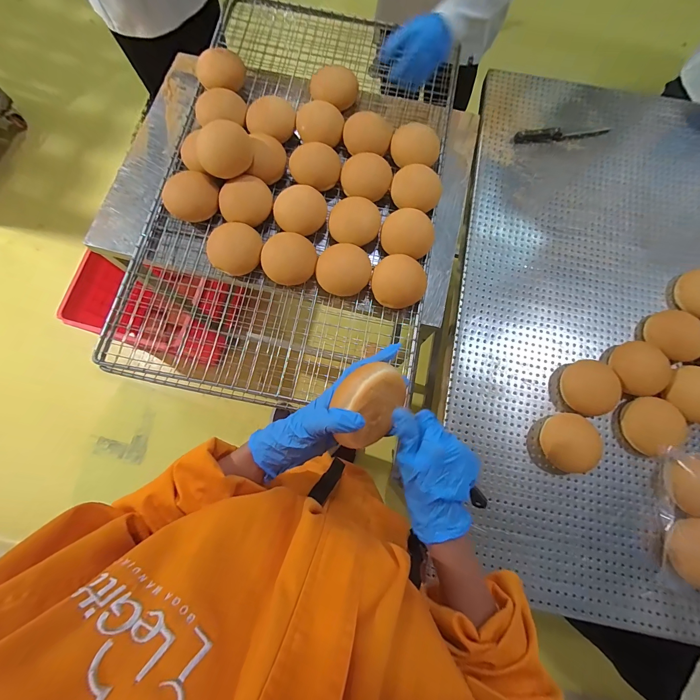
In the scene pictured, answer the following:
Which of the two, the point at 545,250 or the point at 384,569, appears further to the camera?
the point at 545,250

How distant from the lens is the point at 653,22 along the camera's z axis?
2.845 ft

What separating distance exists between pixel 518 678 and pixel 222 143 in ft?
2.699

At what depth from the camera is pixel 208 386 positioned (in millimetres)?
555

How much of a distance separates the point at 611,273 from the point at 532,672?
2.241ft

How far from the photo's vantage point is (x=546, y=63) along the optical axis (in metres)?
1.048

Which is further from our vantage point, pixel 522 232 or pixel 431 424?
pixel 522 232

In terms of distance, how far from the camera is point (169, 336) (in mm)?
581

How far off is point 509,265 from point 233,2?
0.860m

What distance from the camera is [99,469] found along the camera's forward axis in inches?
52.80

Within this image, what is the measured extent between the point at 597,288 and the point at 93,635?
0.840 metres

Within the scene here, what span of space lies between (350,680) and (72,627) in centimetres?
15.6

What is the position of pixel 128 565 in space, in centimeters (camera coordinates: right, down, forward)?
(-15.3, 14.8, 22.2)

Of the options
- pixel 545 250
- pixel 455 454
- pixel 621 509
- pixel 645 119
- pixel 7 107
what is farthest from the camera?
pixel 7 107

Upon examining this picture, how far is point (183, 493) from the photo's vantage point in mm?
339

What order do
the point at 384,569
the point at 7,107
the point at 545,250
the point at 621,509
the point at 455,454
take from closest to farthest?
the point at 384,569 → the point at 455,454 → the point at 621,509 → the point at 545,250 → the point at 7,107

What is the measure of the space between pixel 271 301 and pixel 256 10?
703 mm

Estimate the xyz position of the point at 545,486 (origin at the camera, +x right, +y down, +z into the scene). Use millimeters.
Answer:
(335, 234, 552)

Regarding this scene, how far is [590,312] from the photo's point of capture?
63.4 cm

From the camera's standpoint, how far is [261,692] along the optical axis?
0.529 feet

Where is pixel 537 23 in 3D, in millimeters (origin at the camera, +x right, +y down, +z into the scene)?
(581, -1011, 993)

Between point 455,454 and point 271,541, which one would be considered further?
point 455,454

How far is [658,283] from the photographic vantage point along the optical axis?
64.7 centimetres
